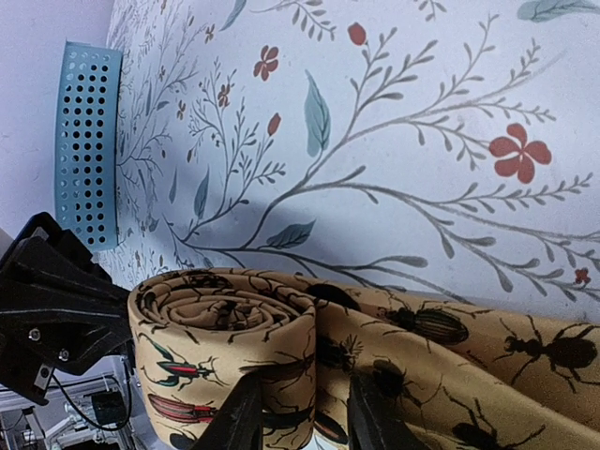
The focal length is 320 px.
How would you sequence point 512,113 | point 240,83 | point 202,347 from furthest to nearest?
point 240,83, point 202,347, point 512,113

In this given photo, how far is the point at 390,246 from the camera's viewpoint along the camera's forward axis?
0.09m

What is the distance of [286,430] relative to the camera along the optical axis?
0.303 ft

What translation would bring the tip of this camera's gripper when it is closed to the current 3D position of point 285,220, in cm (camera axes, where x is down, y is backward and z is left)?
(-5.3, -2.9, 0.8)

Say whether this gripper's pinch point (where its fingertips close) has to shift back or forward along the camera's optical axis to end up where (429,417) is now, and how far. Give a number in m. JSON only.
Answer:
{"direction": "back", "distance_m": 0.025}

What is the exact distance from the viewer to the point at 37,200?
503 mm

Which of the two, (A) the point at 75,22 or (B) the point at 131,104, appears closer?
(B) the point at 131,104

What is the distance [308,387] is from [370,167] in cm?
7.2

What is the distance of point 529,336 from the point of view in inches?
2.26

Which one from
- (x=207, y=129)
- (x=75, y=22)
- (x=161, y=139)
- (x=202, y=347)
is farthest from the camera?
(x=75, y=22)

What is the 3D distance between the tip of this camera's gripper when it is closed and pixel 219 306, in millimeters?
40

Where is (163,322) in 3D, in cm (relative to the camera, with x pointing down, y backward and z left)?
(3.1, -9.1, 4.3)

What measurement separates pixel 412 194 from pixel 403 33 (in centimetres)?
4.8

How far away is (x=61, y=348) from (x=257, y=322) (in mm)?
119

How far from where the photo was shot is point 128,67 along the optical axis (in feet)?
1.02

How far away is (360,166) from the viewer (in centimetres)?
9.5

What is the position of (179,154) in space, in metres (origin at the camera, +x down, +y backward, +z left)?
(-0.045, -0.195, 0.080)

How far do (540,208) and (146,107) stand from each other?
0.949ft

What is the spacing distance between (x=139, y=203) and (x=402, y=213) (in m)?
0.26

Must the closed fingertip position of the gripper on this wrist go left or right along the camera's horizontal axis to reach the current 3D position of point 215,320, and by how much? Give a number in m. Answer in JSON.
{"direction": "left", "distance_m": 0.030}

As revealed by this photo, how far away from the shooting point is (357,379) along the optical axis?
8.4 centimetres

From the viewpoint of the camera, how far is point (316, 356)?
0.348 feet

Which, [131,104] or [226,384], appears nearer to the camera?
[226,384]

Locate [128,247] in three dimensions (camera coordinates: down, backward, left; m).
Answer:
(0.027, -0.325, 0.195)

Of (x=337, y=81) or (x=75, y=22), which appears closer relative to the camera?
(x=337, y=81)

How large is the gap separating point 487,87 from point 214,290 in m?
0.11

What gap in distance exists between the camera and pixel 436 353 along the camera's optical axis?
69 millimetres
